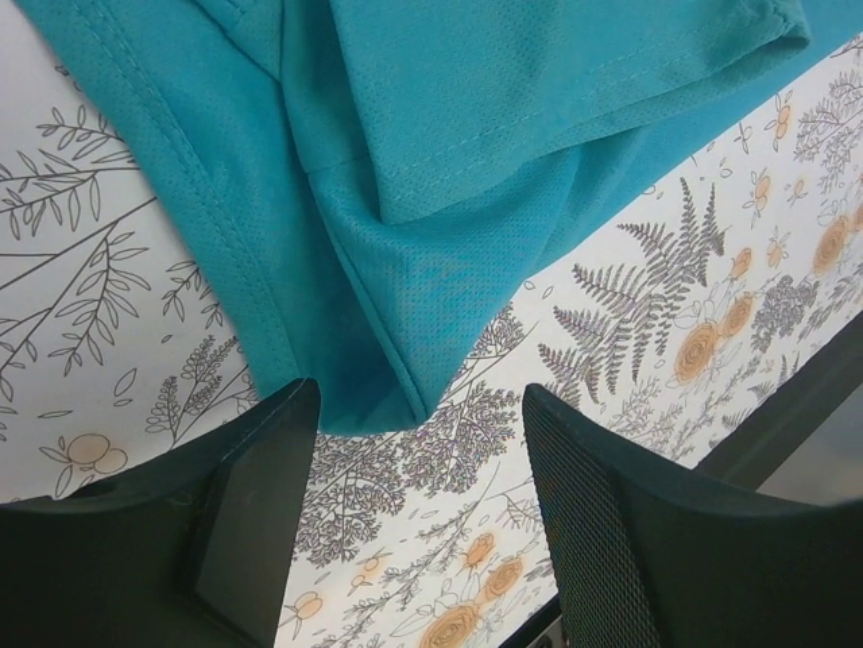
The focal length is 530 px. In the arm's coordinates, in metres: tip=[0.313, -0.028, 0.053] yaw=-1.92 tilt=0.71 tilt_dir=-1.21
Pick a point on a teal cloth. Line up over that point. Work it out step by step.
Teal cloth: at (367, 165)
Going straight down, the gripper lands at: (415, 392)
Error right in the picture ≈ -0.004 m
Error up in the picture ≈ 0.059 m
Picture right, in the arm's axes = (cos(yaw), sin(yaw)) = (cos(-1.92), sin(-1.92)) = (-0.342, -0.940)
Picture up, in the arm's axes = (-sin(yaw), cos(yaw)) = (0.940, -0.342)
Move = error right * picture right + error up * picture up = -0.004 * (-0.342, -0.940) + 0.059 * (0.940, -0.342) = (0.057, -0.016) m
Target = tip + move = (0.313, -0.028) + (0.057, -0.016) = (0.370, -0.044) m
Distance to move = sqrt(0.057^2 + (-0.016)^2) = 0.059 m
Already lined up (within 0.02 m)? 0.059 >= 0.02, so no
